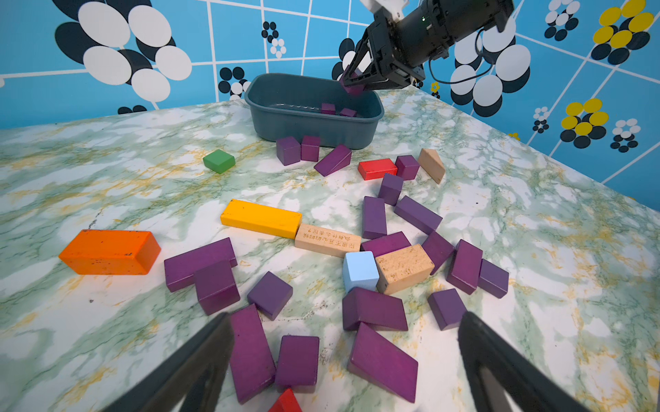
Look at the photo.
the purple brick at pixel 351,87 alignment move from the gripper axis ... right: 1.6 centimeters, then up: 6.4 centimeters
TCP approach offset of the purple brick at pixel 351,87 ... 32.7 centimeters
